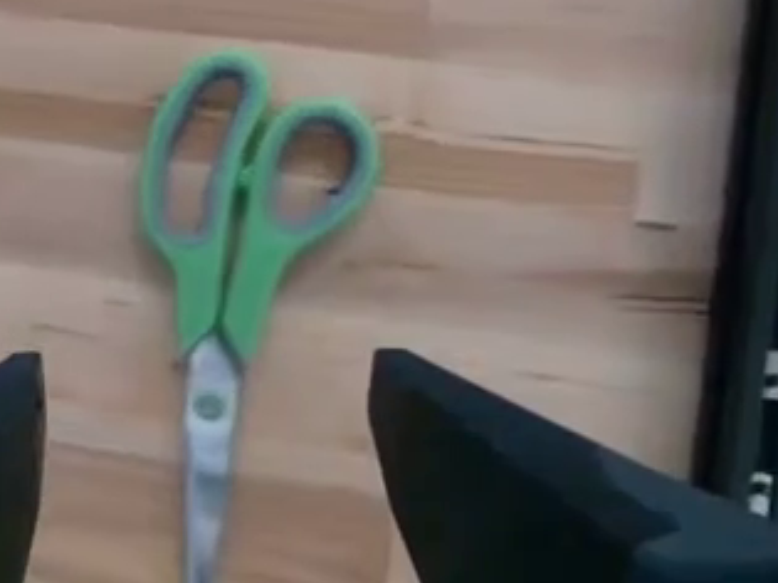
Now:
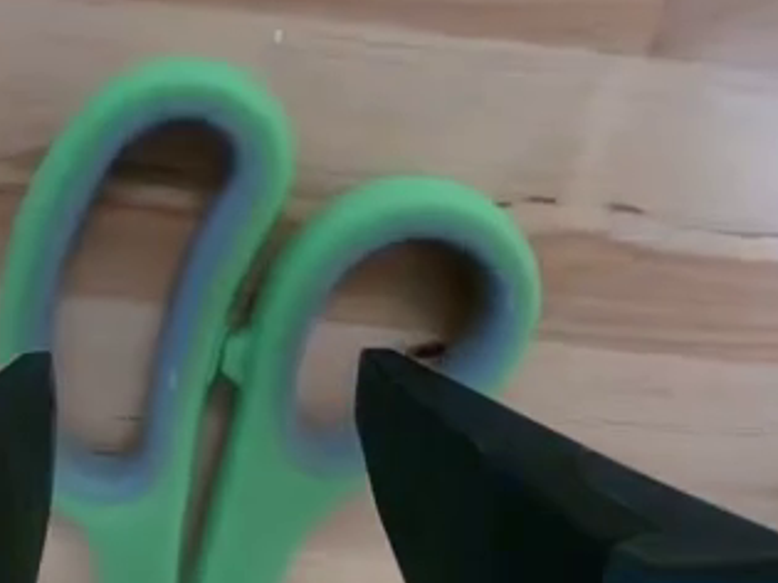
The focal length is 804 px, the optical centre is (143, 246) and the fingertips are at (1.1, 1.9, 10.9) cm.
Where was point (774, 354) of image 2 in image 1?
[500, 196]
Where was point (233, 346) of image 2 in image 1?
[243, 172]
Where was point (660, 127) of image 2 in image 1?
[434, 89]
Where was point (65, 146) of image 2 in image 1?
[176, 88]
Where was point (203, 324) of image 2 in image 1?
[232, 168]
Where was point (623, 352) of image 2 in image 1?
[426, 193]
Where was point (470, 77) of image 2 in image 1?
[346, 65]
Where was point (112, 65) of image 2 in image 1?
[198, 52]
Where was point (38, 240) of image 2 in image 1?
[161, 131]
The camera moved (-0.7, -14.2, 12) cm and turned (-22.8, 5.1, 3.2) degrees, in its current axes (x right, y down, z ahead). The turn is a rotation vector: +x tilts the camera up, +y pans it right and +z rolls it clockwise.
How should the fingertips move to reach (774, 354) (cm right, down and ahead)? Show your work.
Same point in image 1: (500, 196)
Lens distortion: small
Corrected for the turn = (500, 196) rotated by (22.8, -5.1, -3.2) degrees = (439, -164)
Shift in y = -164 - 354 = -518 px
Pixels from centre = -164 - 246 = -410 px
Depth = (focal length × move down - pixels from centre × move ahead) / shift = (804 × (-14.2) - (-410) × 12) / (-518) = (-11416.8 - (-4920)) / (-518) = -6496.8 / (-518) = 12.5 cm
Right of the camera = (x - centre x) × depth / focal length = (774 - 143) × 12.5 / 804 = 9.8 cm
Down from the camera = (y - centre y) × depth / focal length = (354 - 246) × 12.5 / 804 = 1.7 cm
From the fingertips = (right, down, depth) - fingertips = (9.8, 1.7, 12.5) - (1.1, 1.9, 10.9) = (8.7, -0.2, 1.6) cm
If I closed now, would that point be between the fingertips? no
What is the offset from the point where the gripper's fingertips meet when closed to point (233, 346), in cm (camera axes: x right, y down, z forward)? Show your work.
Same point in image 1: (243, 172)
Lens distortion: small
Corrected for the turn = (243, 172) rotated by (22.8, -5.1, -3.2) degrees = (164, -185)
Shift in y = -185 - 346 = -531 px
Pixels from centre = -185 - 246 = -431 px
Depth = (focal length × move down - pixels from centre × move ahead) / shift = (804 × (-14.2) - (-431) × 12) / (-531) = (-11416.8 - (-5172)) / (-531) = -6244.8 / (-531) = 11.8 cm
Right of the camera = (x - centre x) × depth / focal length = (233 - 143) × 11.8 / 804 = 1.3 cm
Down from the camera = (y - centre y) × depth / focal length = (346 - 246) × 11.8 / 804 = 1.5 cm
From the fingertips = (right, down, depth) - fingertips = (1.3, 1.5, 11.8) - (1.1, 1.9, 10.9) = (0.2, -0.4, 0.9) cm
If I closed now, would that point be between the fingertips? maybe
